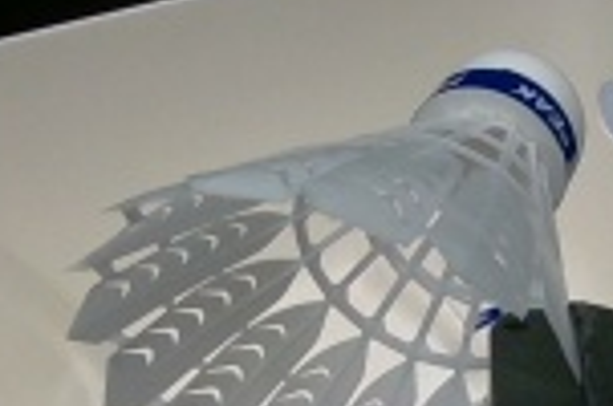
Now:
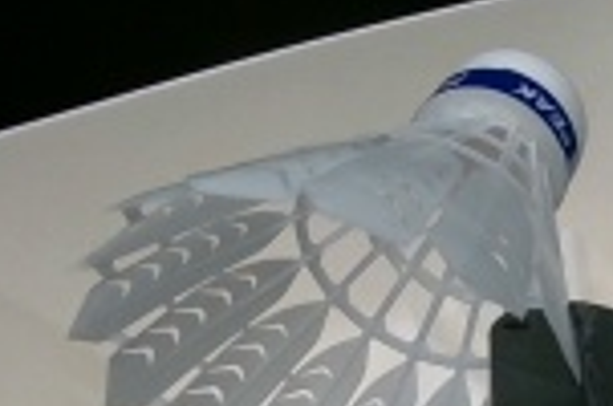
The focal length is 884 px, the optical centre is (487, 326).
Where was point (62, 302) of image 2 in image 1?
[17, 226]
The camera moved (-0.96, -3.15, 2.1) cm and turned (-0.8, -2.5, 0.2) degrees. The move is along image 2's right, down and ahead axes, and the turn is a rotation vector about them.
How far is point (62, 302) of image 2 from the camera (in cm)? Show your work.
Match in image 1: (17, 226)
Lens distortion: small
With the camera's turn undone = (17, 226) rotated by (0.8, 2.5, -0.2) degrees = (64, 217)
Shift in y = 217 - 302 = -85 px
Pixels from centre = 217 - 326 = -109 px
Depth = (focal length · move down - pixels from centre · move ahead) / shift = (884 · (-3.15) - (-109) · 2.1) / (-85) = (-2784.6 - (-228.9)) / (-85) = -2555.7 / (-85) = 30.1 cm
